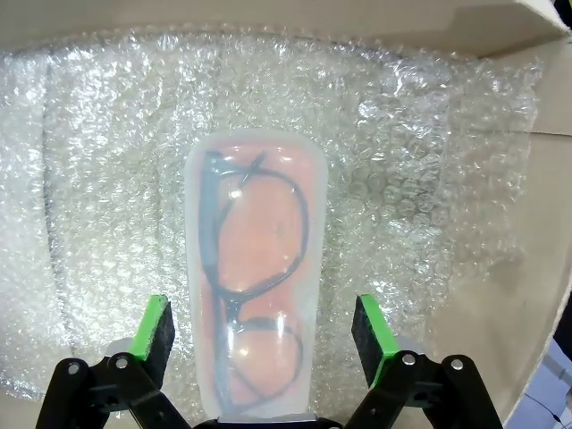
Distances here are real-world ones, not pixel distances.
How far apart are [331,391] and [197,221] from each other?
0.14 metres

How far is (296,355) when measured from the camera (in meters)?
0.17

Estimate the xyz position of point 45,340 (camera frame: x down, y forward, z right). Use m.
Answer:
(0.081, 0.164, -0.164)

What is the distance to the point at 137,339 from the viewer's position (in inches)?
3.98

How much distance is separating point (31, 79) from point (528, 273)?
25.8 cm

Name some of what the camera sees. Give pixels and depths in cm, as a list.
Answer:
- bubble wrap [429,179]: 14.9 cm

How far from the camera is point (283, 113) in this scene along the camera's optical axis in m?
0.14

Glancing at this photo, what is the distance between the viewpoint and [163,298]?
0.414 ft

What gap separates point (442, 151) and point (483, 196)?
0.096ft

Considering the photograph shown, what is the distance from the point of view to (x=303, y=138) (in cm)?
14.3

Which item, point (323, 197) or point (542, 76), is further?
point (323, 197)

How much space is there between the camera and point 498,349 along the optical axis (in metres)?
0.12

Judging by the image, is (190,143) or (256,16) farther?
(190,143)

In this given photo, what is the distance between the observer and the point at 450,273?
6.02 inches

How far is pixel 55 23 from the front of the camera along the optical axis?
0.10 meters

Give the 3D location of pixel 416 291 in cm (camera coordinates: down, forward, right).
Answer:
(4.0, 16.7, 7.3)

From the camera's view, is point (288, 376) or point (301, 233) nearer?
point (301, 233)

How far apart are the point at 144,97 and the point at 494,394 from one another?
0.22 meters
